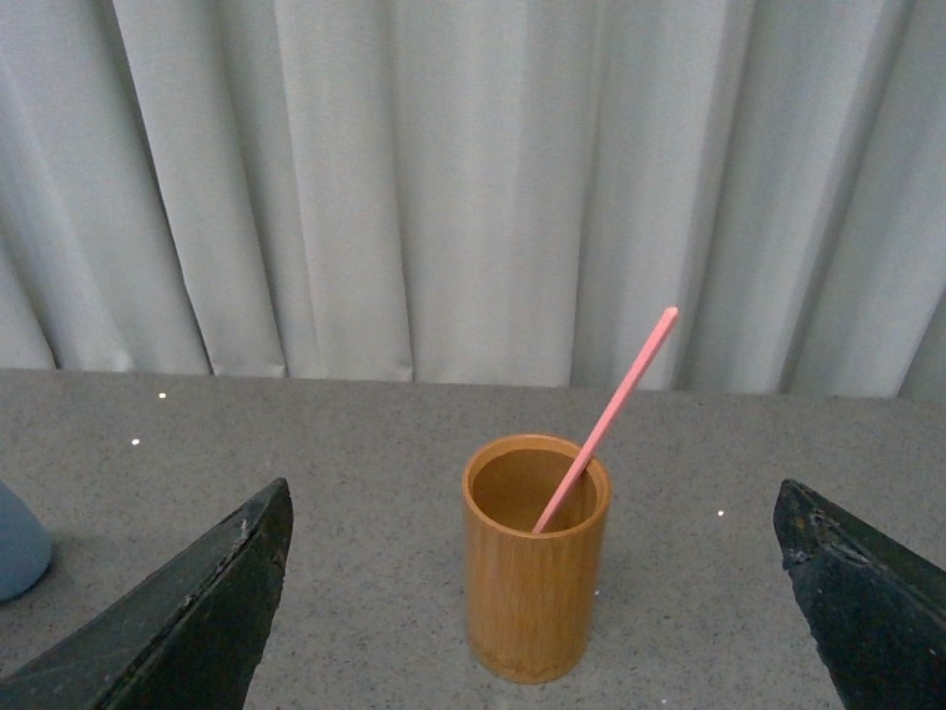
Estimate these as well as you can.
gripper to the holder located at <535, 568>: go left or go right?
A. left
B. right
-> B
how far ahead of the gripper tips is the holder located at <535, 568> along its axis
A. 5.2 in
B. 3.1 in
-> A
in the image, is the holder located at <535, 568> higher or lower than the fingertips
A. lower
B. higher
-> A
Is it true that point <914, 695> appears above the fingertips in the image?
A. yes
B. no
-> B
